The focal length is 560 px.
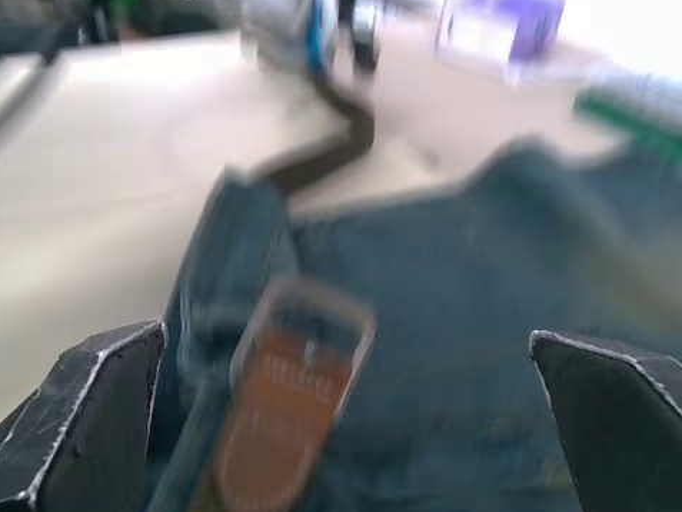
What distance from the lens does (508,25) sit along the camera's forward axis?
597 mm

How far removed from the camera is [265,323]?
166mm

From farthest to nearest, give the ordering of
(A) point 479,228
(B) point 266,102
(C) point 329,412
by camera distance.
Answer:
(B) point 266,102 → (A) point 479,228 → (C) point 329,412

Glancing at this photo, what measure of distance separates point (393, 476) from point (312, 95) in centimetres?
38.9

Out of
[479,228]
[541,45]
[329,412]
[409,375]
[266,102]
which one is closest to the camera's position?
[329,412]

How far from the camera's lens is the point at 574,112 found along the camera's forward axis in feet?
1.802

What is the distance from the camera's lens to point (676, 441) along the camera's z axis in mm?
68

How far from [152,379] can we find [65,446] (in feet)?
0.119

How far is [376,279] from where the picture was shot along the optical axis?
0.321 meters

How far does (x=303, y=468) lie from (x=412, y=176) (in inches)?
11.48

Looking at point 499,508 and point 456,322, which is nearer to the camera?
point 499,508

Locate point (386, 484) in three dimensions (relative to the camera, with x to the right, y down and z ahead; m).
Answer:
(0.018, 0.091, 0.221)

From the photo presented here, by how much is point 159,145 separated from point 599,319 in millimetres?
329

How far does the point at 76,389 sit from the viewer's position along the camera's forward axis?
6.7cm

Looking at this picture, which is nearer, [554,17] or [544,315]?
[544,315]

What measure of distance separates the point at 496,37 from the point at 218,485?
0.574 metres

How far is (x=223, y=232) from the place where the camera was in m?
0.268

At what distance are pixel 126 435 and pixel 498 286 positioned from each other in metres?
0.274

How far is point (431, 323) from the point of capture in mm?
295

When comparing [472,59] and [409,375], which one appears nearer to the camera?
[409,375]

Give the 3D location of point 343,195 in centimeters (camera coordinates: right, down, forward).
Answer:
(0.2, -4.2, 39.5)

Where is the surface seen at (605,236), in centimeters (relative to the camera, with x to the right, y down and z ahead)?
(17.2, -1.2, 37.2)

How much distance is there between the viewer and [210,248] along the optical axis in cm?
25.8
